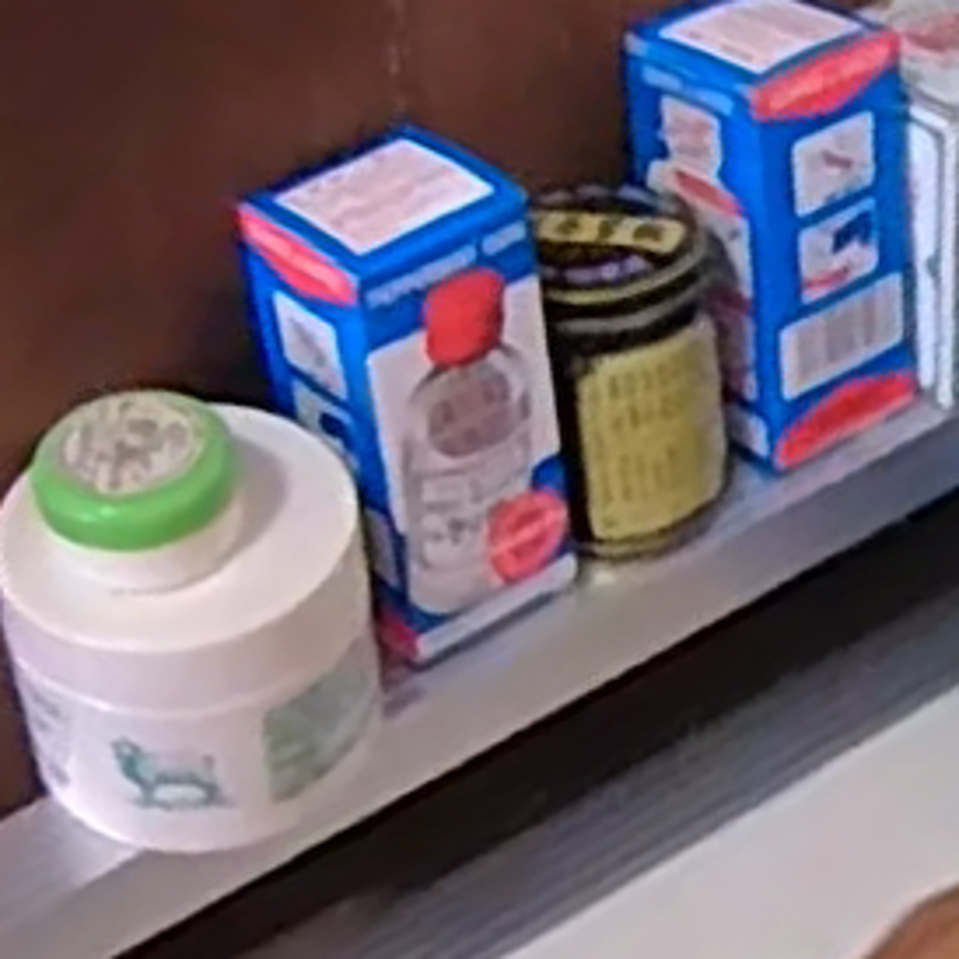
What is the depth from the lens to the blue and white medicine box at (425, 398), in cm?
44.4
